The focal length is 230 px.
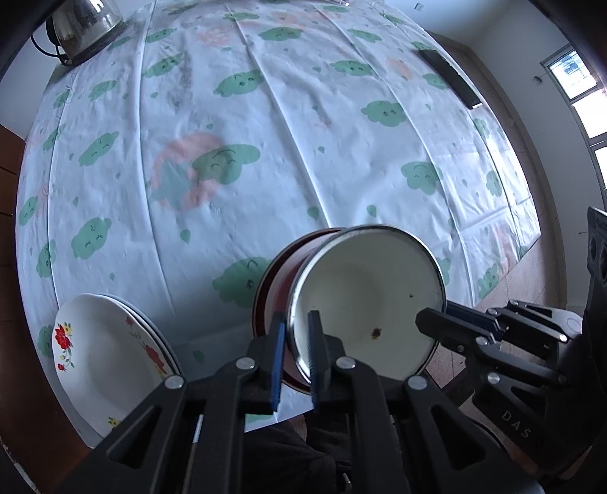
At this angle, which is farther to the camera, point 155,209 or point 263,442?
point 263,442

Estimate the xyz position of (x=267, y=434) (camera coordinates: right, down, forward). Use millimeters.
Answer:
(-52, 311, 327)

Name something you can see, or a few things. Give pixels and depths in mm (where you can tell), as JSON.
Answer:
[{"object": "red-rimmed dish", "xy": [266, 288], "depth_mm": 151}, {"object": "white enamel bowl", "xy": [364, 296], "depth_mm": 165}, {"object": "black phone", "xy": [452, 78]}, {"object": "steel kettle", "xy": [83, 26]}]

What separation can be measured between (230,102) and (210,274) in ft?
0.648

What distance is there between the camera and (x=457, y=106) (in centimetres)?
26.9

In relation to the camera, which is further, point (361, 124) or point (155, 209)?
point (361, 124)

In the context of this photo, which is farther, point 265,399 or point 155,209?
point 155,209

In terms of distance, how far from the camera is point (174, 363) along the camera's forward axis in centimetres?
16.1

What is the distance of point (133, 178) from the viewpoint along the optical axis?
19.8cm

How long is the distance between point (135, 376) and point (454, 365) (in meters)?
1.592

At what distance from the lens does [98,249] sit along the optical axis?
18.9 cm

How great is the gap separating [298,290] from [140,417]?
0.089m

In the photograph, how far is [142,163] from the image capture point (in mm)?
201

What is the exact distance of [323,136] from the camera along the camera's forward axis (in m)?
0.229

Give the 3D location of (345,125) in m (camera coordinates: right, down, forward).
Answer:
(0.056, -0.156, 0.233)

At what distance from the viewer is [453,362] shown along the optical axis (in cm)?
111.0

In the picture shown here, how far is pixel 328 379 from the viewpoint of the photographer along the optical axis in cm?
7.4

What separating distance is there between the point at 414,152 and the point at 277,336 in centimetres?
27.1
